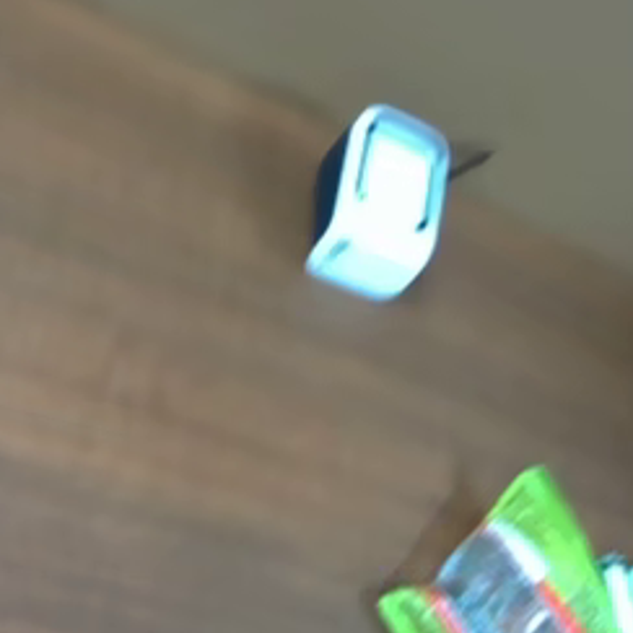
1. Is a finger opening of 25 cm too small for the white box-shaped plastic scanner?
Nope.
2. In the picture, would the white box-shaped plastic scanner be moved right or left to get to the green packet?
Right.
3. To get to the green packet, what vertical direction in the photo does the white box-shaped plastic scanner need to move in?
Down.
